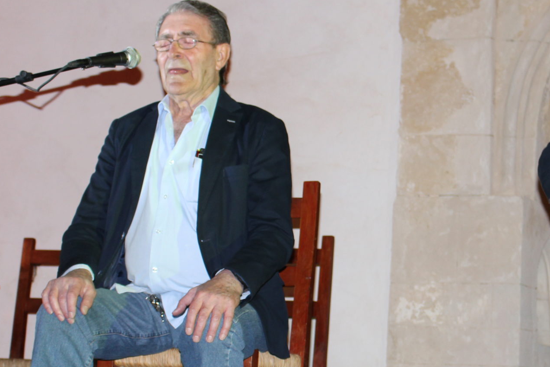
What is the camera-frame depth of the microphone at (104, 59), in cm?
300.7
